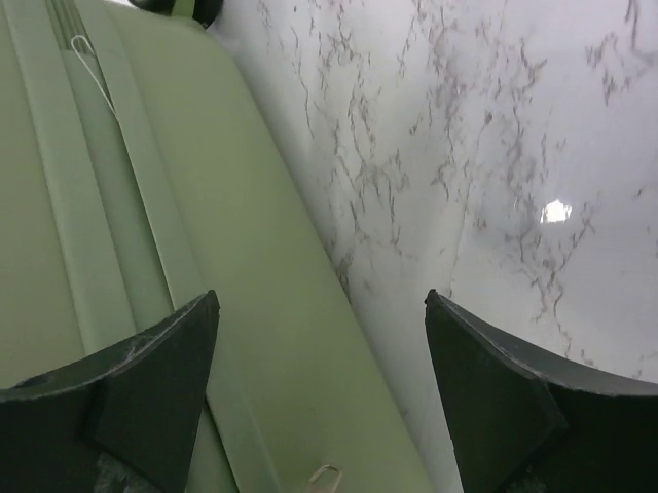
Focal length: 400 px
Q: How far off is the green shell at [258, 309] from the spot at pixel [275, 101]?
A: ~6.1 in.
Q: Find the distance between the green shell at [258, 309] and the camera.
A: ~6.9 in.
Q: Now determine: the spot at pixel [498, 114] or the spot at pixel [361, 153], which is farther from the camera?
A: The spot at pixel [361, 153].
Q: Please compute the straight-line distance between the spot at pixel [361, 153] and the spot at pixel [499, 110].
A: ~3.1 in.
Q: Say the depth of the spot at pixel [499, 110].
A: ~6.2 in.
